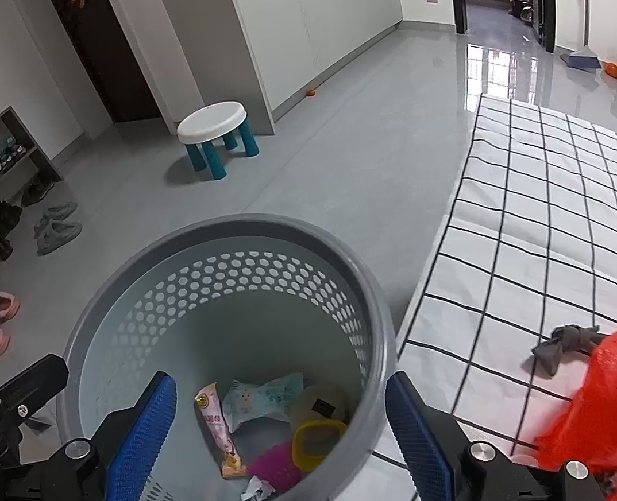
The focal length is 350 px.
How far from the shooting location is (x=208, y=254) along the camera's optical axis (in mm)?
330

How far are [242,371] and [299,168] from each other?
88.5cm

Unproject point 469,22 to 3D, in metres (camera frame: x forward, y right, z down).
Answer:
(2.614, 1.563, -2.229)

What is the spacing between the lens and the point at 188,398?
0.39 metres

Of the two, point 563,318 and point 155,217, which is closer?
point 563,318

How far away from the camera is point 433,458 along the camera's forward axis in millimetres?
71

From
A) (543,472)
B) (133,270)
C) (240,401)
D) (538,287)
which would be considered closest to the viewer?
(543,472)

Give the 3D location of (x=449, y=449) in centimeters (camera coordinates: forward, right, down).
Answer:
(7.2, 3.6, 4.7)

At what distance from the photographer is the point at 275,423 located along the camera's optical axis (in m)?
0.41

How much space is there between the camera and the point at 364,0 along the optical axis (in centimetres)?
180.4

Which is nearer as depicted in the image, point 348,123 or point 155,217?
point 155,217

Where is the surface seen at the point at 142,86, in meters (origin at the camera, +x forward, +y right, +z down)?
(1.791, -0.958, -1.015)

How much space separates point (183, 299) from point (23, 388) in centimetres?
24.6

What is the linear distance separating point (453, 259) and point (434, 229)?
0.69 metres

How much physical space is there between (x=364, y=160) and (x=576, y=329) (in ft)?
3.43

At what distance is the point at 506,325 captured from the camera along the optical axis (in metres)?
0.22

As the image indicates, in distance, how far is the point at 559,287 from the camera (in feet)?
0.74

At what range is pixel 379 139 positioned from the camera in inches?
49.40

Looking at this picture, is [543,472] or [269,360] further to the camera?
[269,360]

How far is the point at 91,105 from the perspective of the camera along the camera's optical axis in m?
1.98

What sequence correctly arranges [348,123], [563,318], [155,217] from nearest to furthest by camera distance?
[563,318]
[155,217]
[348,123]

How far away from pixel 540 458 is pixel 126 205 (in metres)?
1.46

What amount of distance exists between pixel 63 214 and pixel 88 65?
1.23m
